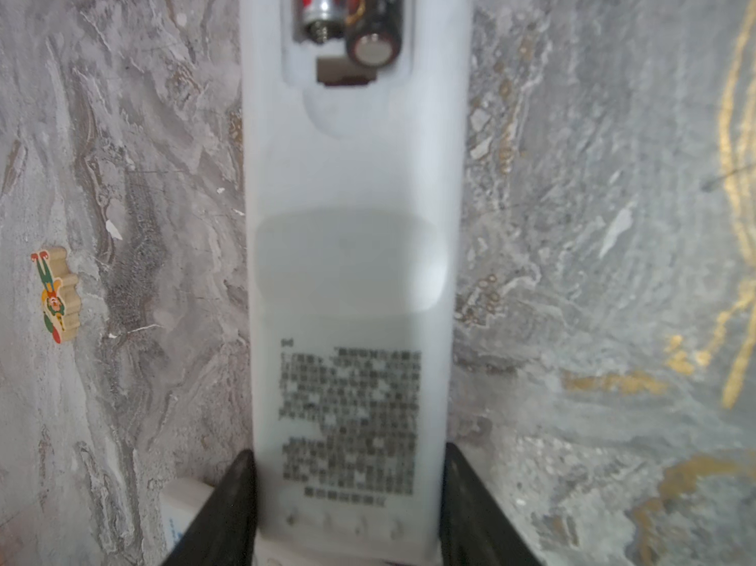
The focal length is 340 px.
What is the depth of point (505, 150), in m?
0.091
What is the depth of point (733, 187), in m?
0.074
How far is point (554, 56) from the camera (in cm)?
8.2
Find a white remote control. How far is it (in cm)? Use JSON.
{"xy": [357, 75], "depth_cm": 6.6}
